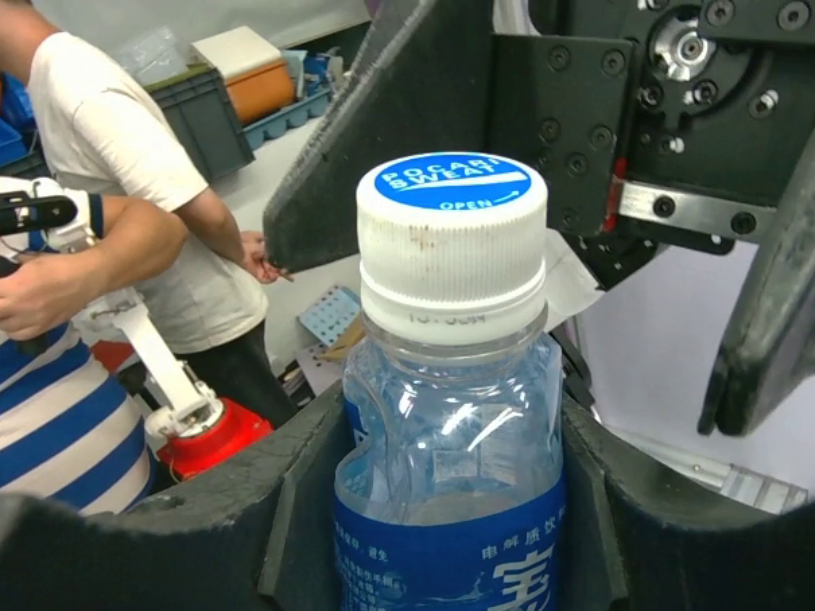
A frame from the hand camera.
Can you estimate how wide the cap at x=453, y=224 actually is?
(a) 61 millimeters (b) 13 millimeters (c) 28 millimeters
(c)
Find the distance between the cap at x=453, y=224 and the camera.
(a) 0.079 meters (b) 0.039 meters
(a)
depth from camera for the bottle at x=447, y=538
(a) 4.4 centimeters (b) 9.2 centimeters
(b)
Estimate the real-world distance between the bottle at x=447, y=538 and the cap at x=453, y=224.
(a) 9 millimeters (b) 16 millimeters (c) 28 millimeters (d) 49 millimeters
(d)
